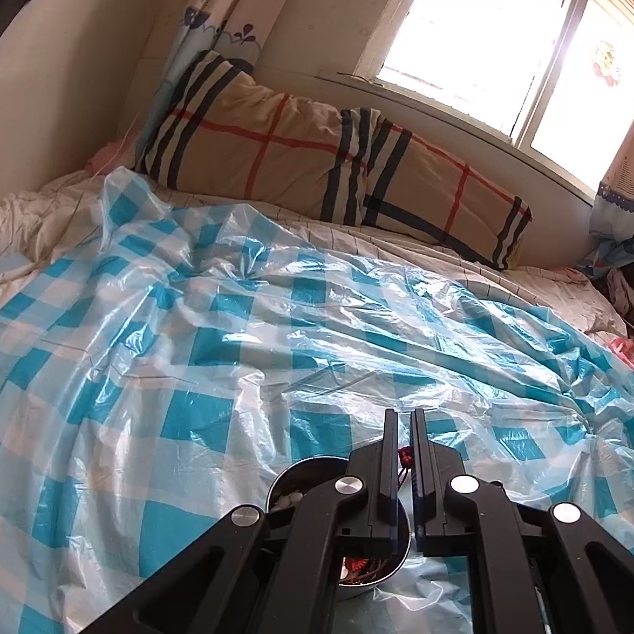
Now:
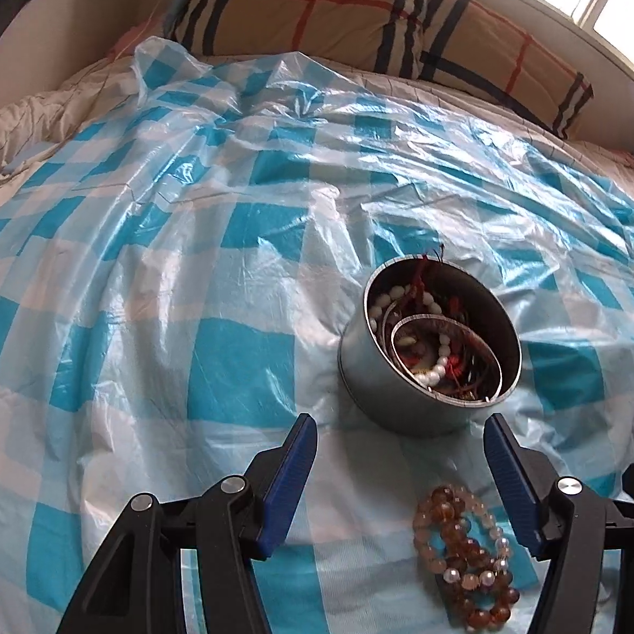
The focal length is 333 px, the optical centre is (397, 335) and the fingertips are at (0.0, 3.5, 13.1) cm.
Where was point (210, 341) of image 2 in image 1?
[154, 520]
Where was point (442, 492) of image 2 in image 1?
out of view
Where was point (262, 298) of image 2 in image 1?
[194, 486]
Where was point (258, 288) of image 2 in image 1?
[190, 477]
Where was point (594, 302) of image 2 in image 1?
[508, 461]
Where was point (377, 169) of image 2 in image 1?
[301, 350]
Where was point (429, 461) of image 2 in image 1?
[334, 620]
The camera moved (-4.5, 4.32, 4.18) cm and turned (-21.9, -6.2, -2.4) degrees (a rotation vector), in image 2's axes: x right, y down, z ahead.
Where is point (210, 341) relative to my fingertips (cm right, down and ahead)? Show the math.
Same point in image 1: (154, 520)
Lens distortion: too large to triangulate
Depth by eye ≈ 15.3 cm
Right of the camera ≈ -9.7 cm
Down from the camera ≈ 0.3 cm
Offset = (right, down, depth) - fingertips = (-9.7, 0.3, 15.3) - (0.0, 3.5, 13.1) = (-9.7, -3.2, 2.2) cm
Would closing now pinch that exact spot? no
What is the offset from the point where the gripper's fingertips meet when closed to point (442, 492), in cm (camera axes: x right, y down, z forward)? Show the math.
Same point in image 1: out of view, so can't triangulate
Depth by eye ≈ 14.8 cm
Right of the camera ≈ 2.2 cm
Down from the camera ≈ 7.6 cm
Offset = (right, down, depth) - fingertips = (2.2, 7.6, 14.8) - (0.0, 3.5, 13.1) = (2.2, 4.1, 1.7) cm
Would closing now pinch that exact spot? no
